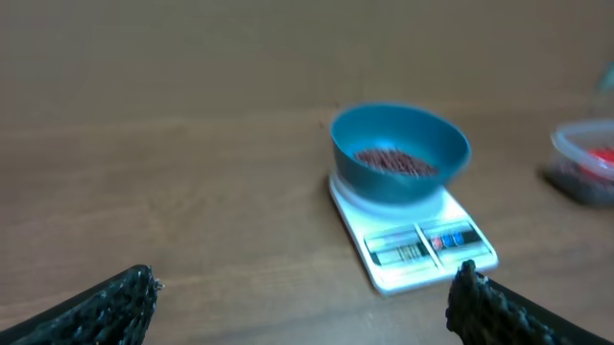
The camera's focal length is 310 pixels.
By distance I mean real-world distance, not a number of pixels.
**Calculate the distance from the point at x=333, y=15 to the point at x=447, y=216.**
Roughly 15.9 inches.

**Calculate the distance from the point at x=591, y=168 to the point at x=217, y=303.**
Roughly 19.7 inches.

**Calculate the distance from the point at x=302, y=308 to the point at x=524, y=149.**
Roughly 19.9 inches.

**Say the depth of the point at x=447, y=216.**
Roughly 15.3 inches.

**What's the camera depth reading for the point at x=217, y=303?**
Roughly 12.2 inches.

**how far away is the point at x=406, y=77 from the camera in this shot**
Roughly 26.5 inches.

